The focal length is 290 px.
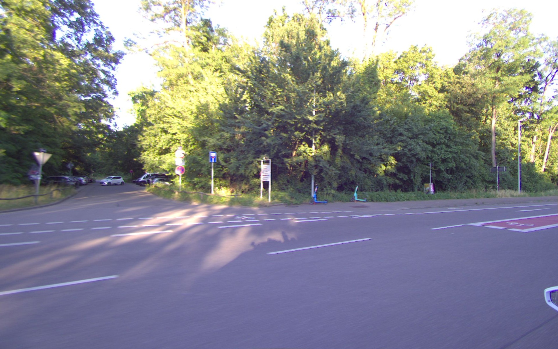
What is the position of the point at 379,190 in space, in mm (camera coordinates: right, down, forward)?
(7418, 1036, 21542)

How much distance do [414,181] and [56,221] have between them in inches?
964

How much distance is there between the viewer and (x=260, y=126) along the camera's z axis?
1562 centimetres

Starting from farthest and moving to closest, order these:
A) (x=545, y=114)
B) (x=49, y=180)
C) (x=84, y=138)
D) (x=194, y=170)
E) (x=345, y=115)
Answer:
(x=84, y=138) → (x=545, y=114) → (x=49, y=180) → (x=194, y=170) → (x=345, y=115)

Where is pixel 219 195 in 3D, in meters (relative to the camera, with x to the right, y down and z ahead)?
(-3.80, 1.09, 17.55)

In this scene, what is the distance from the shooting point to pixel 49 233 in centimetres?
768

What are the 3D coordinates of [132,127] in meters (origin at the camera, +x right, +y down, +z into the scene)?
(-31.38, -9.85, 60.32)

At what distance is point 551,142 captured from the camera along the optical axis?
4521 cm

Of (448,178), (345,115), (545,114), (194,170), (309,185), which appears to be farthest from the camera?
(545,114)

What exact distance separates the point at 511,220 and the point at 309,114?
10.5 meters

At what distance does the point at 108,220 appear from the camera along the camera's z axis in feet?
32.4

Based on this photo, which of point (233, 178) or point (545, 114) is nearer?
point (233, 178)

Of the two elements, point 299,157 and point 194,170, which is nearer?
point 299,157

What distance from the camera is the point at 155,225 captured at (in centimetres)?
887

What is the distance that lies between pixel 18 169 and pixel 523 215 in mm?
30379

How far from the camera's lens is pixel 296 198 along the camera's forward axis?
57.6ft

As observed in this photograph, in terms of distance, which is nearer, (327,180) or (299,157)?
(299,157)

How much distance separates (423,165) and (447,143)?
142 inches

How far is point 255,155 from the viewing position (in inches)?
711

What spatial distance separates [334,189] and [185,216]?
39.6 ft

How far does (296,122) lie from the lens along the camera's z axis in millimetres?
17663

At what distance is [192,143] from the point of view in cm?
2532

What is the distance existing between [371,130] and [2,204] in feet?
68.7
